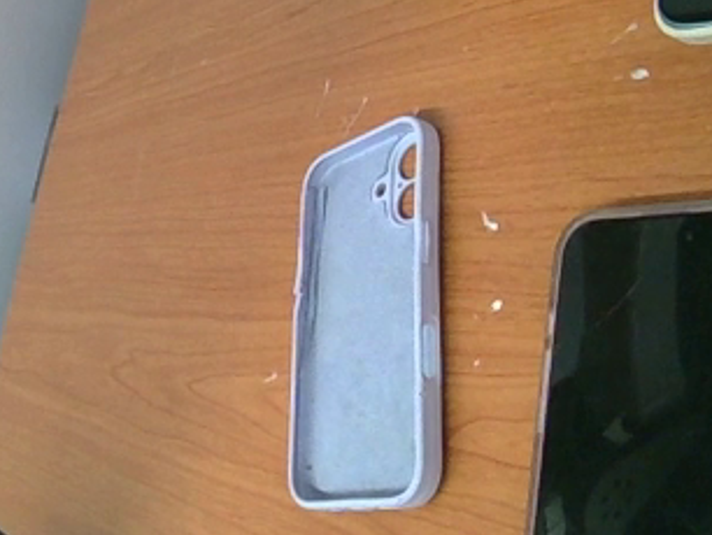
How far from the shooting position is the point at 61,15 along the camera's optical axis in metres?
0.768

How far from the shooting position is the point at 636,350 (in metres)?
0.272

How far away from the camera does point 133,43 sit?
0.617 meters

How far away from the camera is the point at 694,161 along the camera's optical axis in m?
0.283

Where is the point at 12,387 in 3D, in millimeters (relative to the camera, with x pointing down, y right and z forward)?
(85, -242, 629)

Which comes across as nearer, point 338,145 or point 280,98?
point 338,145

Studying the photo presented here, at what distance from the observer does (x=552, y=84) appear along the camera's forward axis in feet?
1.084

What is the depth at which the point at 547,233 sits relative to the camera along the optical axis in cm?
31.8

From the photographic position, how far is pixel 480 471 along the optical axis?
316 mm

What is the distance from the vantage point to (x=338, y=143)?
0.416 m

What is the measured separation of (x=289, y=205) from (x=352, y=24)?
9.1cm

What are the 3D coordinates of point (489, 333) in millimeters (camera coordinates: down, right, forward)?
(23, 46, 326)

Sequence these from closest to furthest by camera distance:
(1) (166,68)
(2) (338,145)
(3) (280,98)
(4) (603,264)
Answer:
1. (4) (603,264)
2. (2) (338,145)
3. (3) (280,98)
4. (1) (166,68)

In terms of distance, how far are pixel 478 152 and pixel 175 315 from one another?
210mm

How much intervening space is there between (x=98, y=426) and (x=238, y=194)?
165mm

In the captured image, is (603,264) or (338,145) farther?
(338,145)

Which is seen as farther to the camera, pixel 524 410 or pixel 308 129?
pixel 308 129

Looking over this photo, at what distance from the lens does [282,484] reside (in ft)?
1.275

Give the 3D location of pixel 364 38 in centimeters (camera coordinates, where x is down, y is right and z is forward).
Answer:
(-10.7, 0.3, 41.9)

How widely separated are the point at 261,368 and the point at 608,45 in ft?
0.675

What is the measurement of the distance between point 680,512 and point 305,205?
0.686 ft

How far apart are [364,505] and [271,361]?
3.95 inches

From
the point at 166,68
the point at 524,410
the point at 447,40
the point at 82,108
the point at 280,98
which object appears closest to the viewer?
the point at 524,410
